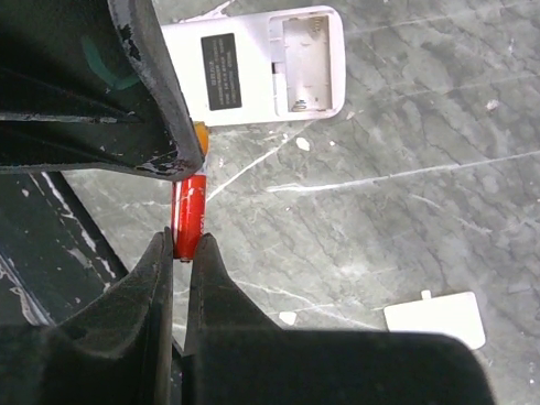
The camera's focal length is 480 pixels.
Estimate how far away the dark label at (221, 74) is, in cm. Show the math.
Actual size ~ 3.6 cm
Edge pixels: (217, 35), (225, 108)
Apparent size = sqrt((225 - 217)**2 + (108 - 35)**2) = 73 px
Depth = focal length * actual size / apparent size = 480 * 3.6 / 73 = 23.7 cm
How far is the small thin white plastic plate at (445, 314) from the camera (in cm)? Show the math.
Actual size ~ 5.0 cm
Edge pixels: (386, 318), (480, 321)
Apparent size = sqrt((480 - 386)**2 + (321 - 318)**2) = 94 px
Depth = focal length * actual size / apparent size = 480 * 5.0 / 94 = 25.5 cm
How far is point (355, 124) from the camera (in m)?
0.253
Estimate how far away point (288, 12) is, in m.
0.230
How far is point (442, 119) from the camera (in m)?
0.244
